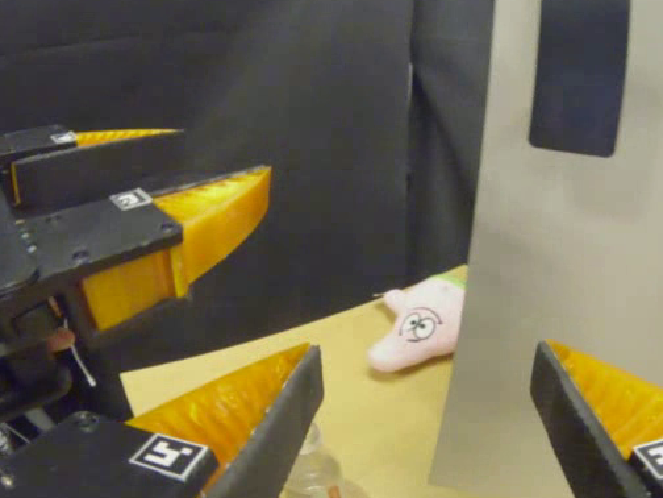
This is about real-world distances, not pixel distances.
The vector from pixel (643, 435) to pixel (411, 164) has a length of 40 inches.
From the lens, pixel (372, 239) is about 42 inches away.
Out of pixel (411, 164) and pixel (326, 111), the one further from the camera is pixel (411, 164).
